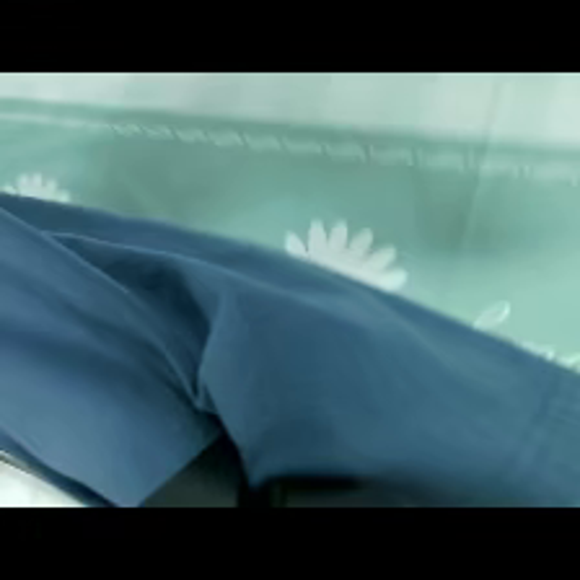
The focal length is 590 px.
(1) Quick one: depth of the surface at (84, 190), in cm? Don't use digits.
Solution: Fifty-six centimetres.
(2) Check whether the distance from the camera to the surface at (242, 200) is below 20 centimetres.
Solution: No.
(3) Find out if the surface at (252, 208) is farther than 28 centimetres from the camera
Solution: Yes.
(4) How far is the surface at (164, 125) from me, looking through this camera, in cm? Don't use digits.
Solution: Fifty-three centimetres.
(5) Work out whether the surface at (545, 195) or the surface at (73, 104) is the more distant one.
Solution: The surface at (73, 104).
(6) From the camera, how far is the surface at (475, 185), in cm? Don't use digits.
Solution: Forty-one centimetres.
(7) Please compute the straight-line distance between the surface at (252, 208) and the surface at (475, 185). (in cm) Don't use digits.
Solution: Seventeen centimetres.
